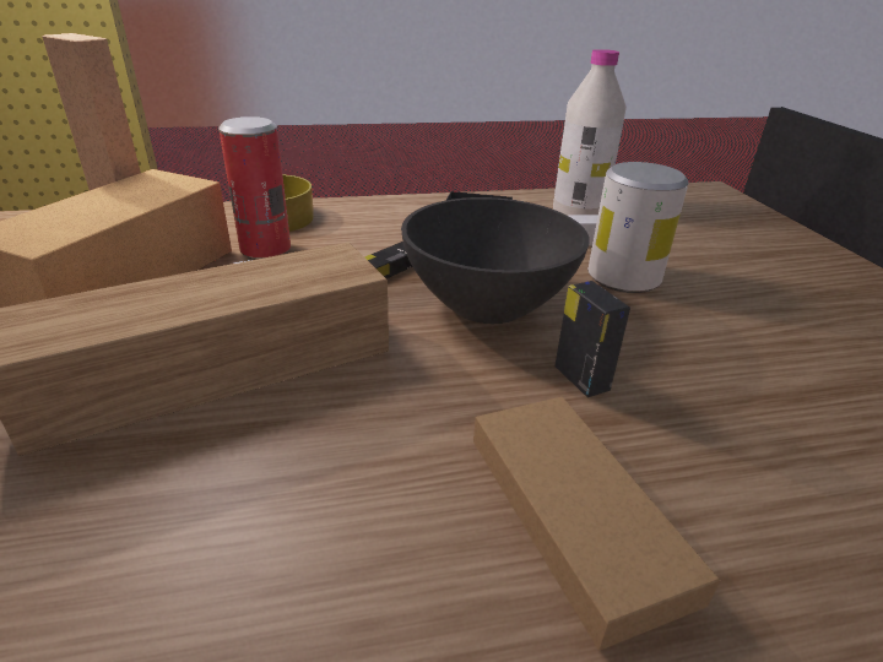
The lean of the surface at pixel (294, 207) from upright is 1°.
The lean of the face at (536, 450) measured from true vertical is 90°.
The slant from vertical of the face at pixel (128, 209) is 90°.
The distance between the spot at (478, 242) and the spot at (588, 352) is 20 centimeters.
